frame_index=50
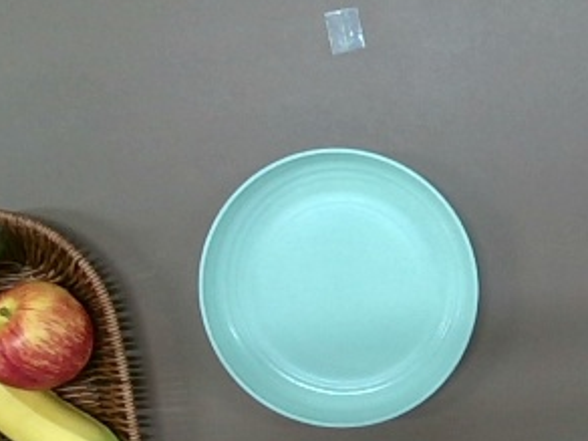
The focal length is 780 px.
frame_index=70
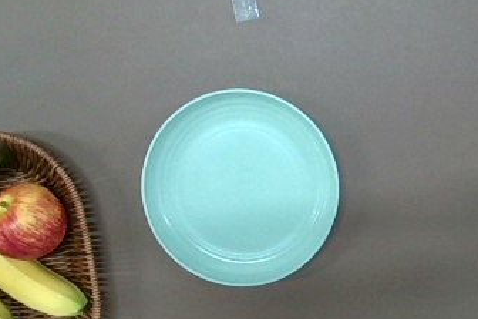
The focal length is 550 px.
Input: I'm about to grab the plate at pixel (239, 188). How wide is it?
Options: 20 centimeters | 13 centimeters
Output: 20 centimeters
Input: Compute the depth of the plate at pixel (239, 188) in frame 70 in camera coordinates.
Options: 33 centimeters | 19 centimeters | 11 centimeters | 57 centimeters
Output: 57 centimeters
